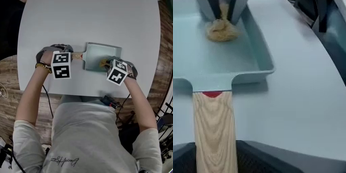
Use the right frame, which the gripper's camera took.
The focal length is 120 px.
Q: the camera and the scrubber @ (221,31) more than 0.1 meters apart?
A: yep
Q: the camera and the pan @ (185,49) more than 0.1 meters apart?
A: yep
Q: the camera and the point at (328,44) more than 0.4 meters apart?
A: nope
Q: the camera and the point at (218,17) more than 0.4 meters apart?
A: nope
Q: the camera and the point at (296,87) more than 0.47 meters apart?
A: nope
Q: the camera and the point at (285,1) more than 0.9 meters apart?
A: nope
